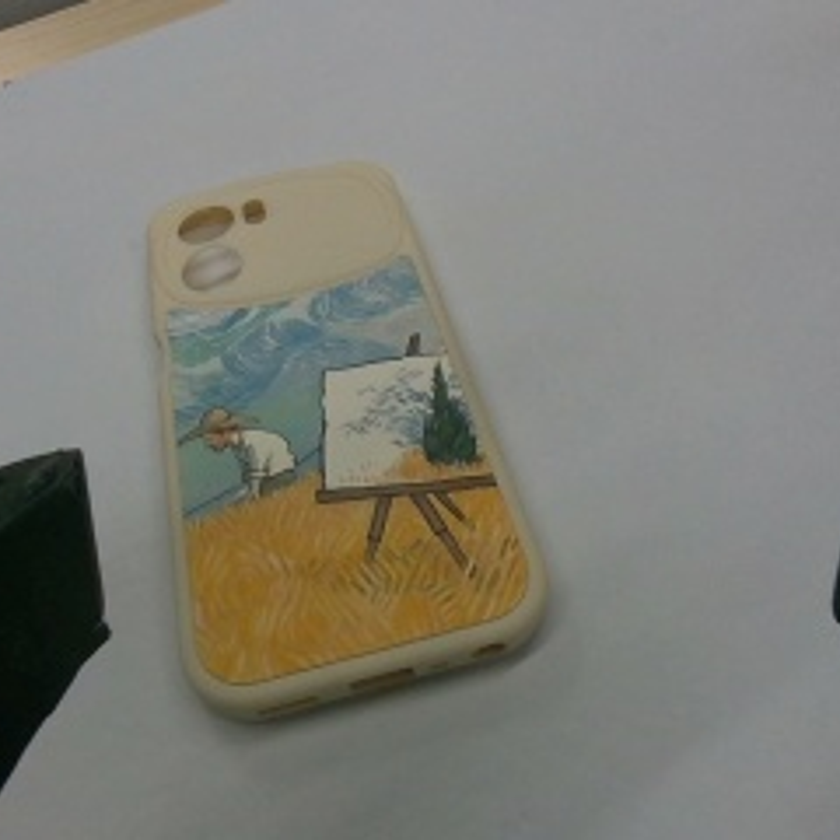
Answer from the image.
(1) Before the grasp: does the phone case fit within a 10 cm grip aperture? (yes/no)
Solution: Yes
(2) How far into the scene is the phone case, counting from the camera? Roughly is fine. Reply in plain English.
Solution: From where the picture was taken, the phone case is about 17 cm away.
